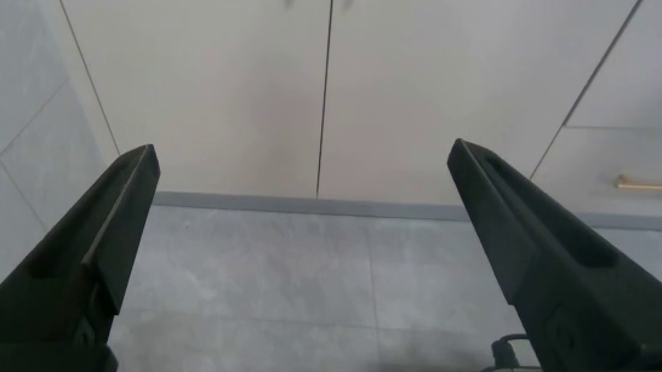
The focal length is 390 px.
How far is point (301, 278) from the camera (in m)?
0.883
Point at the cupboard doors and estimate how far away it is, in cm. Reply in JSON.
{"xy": [204, 72], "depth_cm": 66.1}
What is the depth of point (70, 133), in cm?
70.4
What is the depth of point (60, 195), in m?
0.681
